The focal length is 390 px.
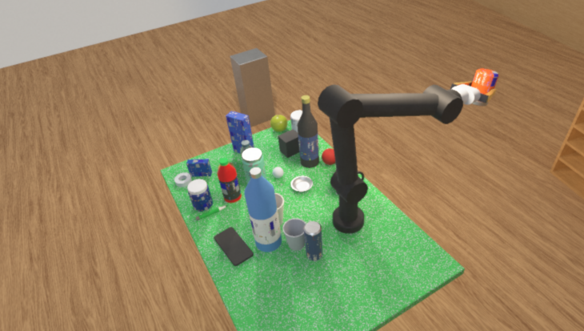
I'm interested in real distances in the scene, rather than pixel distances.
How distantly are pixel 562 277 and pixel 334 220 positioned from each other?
1.614m

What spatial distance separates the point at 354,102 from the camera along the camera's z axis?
975 mm

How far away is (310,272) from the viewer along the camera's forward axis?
120.2 cm

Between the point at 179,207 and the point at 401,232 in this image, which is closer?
the point at 401,232

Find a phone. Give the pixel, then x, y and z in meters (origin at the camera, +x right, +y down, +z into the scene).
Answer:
(234,246), at (-0.189, 0.264, 1.293)

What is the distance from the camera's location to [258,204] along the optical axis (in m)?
1.131

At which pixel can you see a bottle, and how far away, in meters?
(308, 136), 1.465 meters

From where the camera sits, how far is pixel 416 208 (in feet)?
8.443

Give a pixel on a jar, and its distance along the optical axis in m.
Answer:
[484,82], 1.264 m

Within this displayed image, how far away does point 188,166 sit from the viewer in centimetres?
154.8

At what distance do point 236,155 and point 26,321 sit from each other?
1.605 metres

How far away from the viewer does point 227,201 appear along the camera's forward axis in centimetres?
145.5

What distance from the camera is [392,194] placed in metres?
2.689

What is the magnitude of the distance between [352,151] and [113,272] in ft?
6.296

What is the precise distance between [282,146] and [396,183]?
55.22 inches

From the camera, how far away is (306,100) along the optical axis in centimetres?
139.1

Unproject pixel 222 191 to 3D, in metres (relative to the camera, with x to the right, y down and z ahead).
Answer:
(-0.249, 0.092, 1.430)

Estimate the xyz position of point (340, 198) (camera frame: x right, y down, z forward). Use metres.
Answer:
(0.153, 0.104, 1.245)

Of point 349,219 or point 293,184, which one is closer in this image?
point 349,219

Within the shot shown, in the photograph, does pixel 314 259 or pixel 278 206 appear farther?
pixel 278 206
